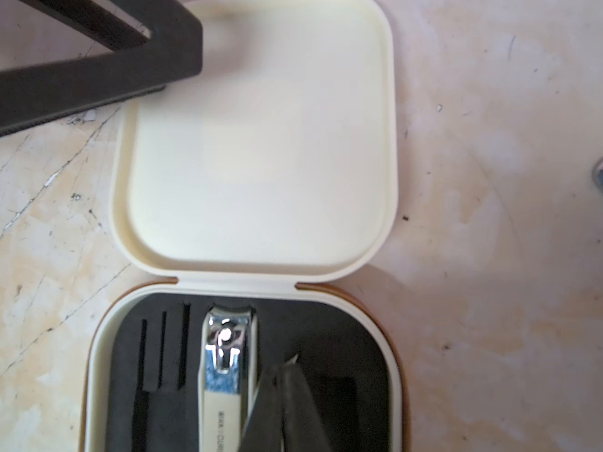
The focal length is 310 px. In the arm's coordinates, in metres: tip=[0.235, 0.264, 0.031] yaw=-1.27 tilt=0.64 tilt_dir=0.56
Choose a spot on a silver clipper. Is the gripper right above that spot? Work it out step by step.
Silver clipper: pixel (227, 376)
Spot straight below the gripper: (289, 371)
Offset right in the image ≈ -0.019 m
Offset up in the image ≈ 0.003 m
Image right, in the arm's axes = (cos(yaw), sin(yaw)) = (cos(-1.27), sin(-1.27)) = (0.296, -0.955)
Image up, in the arm's axes = (-sin(yaw), cos(yaw)) = (0.955, 0.296)
Move = offset right × image right + offset up × image up = -0.019 × (0.296, -0.955) + 0.003 × (0.955, 0.296) = (-0.003, 0.019) m
Target = tip + move = (0.235, 0.264) + (-0.003, 0.019) = (0.232, 0.283) m
Length of the move = √((-0.003)² + 0.019²) = 0.019 m
Lined up (within 0.02 m)? 0.019 < 0.02, so yes
